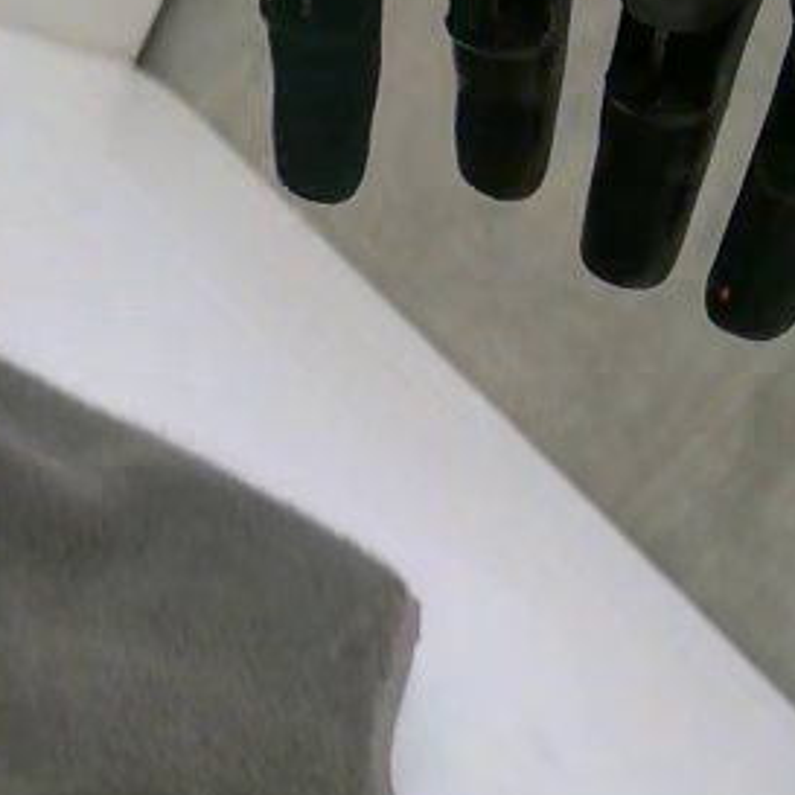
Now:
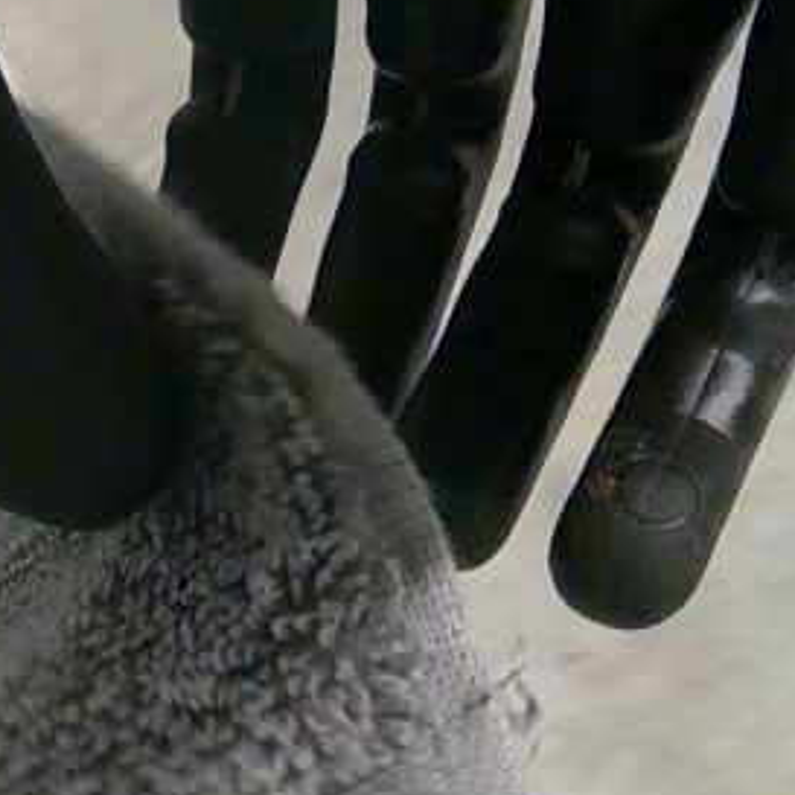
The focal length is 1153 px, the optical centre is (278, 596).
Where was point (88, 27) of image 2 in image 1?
[602, 334]
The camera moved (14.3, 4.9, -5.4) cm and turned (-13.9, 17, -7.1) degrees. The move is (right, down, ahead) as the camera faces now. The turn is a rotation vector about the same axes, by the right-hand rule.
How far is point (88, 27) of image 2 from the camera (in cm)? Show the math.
Match in image 1: (602, 334)
Lens distortion: small
With the camera's turn undone = (602, 334) rotated by (13.9, -17, 7.1) degrees = (312, 58)
Disparity in x = 312 - 88 = 224 px
Pixels from centre = 312 - 278 = 34 px
Depth = (focal length * move right - pixels from centre * move ahead) / disparity = (1153 * 14.3 - 34 * (-5.4)) / 224 = (16487.9 - (-183.6)) / 224 = 16671.5 / 224 = 74.4 cm
